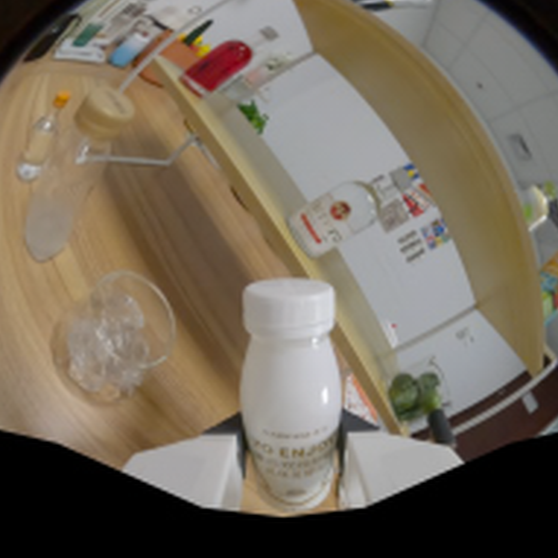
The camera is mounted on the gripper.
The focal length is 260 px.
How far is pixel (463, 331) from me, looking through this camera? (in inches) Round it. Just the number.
73
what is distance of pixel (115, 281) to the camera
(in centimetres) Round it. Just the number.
14
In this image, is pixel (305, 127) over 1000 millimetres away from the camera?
yep
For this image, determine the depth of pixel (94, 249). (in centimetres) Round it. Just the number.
20
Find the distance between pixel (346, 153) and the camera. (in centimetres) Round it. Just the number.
175
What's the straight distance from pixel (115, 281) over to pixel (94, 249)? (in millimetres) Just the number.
105
